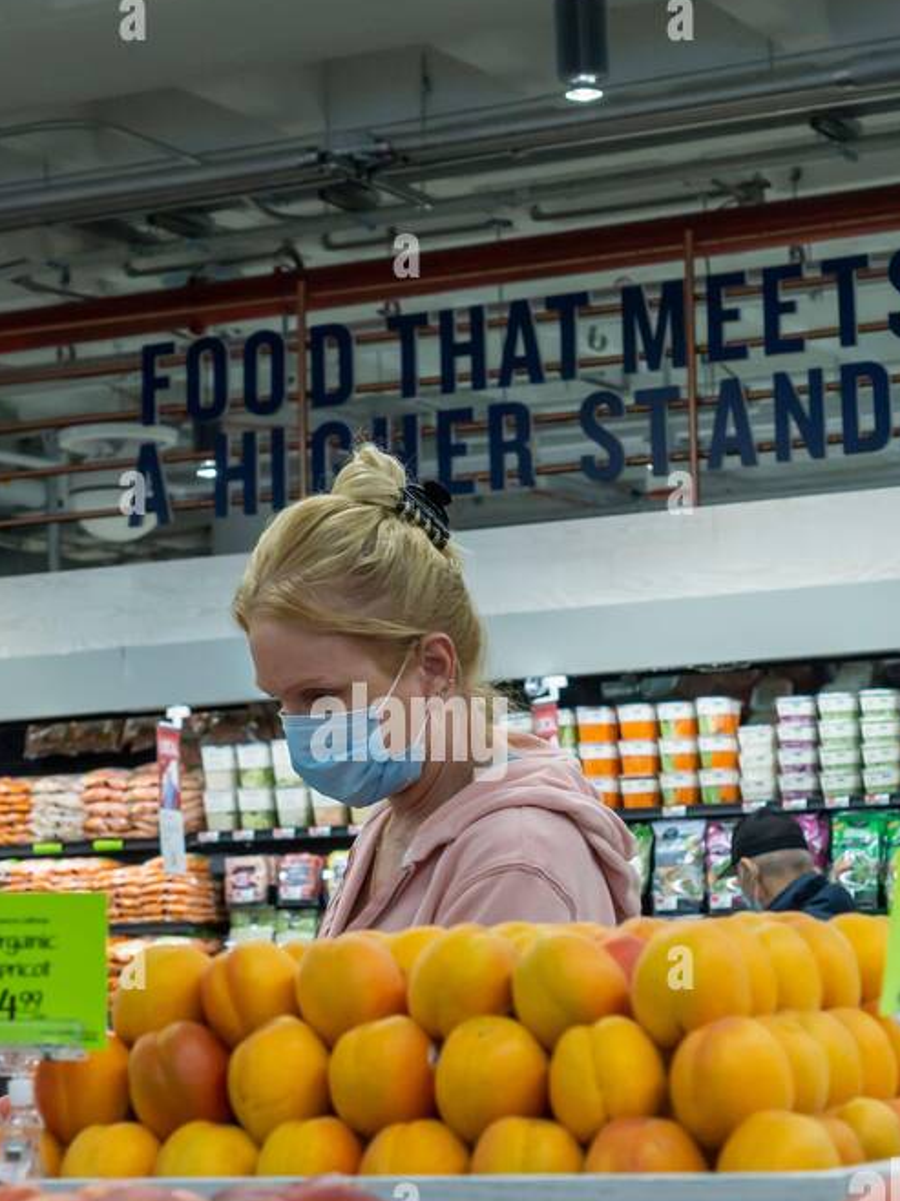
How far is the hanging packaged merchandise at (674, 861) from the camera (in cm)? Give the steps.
Opposite edges: (679, 818), (677, 915)
Physical size: about 30.3 cm
Size in the image = sqrt((679 - 677)^2 + (915 - 818)^2) = 97 px
Focal length: about 2500 px
Distance from the camera = focal length * physical size / size in the image = 2500 * 30.3 / 97 = 780.9 cm
